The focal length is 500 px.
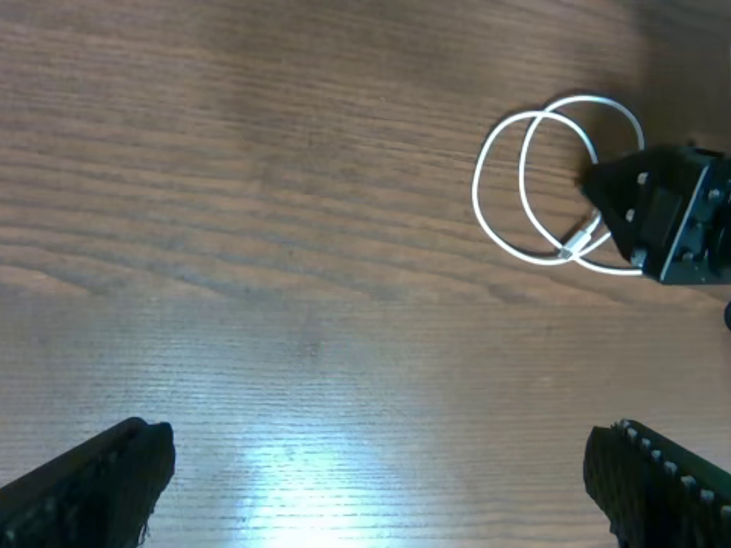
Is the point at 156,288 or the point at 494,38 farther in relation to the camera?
the point at 494,38

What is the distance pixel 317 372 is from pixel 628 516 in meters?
0.234

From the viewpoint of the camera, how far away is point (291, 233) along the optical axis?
30.0 cm

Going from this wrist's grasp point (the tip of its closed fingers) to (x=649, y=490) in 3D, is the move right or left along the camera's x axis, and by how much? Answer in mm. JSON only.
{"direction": "right", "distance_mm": 46}

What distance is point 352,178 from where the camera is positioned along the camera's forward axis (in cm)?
30.4

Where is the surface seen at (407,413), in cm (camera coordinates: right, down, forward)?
(2.8, 9.1, 32.3)

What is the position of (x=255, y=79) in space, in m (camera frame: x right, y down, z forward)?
(-0.064, -0.113, 0.289)

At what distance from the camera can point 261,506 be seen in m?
0.310

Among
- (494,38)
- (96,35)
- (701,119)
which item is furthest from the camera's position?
(701,119)

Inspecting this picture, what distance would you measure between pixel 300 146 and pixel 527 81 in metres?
0.155

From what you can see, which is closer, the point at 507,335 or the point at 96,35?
the point at 96,35

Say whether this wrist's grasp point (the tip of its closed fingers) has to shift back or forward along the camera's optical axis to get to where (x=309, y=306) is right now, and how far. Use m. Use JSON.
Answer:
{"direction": "forward", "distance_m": 0.211}

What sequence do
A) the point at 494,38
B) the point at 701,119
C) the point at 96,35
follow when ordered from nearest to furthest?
the point at 96,35 < the point at 494,38 < the point at 701,119

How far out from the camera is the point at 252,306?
0.982 feet

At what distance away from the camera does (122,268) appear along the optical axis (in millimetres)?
284

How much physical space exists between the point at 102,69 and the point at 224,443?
0.737 ft

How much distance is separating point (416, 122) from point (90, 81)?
18.5cm

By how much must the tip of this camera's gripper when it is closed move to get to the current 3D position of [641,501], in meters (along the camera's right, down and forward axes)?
(0.046, 0.006, -0.011)

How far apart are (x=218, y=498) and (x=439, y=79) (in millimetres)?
293

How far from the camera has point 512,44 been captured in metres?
0.316

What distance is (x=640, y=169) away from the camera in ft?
0.886

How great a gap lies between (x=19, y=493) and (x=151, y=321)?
23.4cm

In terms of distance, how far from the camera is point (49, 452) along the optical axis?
28.5 centimetres

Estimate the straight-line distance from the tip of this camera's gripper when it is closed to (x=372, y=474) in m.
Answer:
0.247

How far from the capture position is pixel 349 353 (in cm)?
31.3

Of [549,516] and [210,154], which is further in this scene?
[549,516]

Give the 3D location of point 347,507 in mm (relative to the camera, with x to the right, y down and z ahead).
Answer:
(-11, 152, 321)
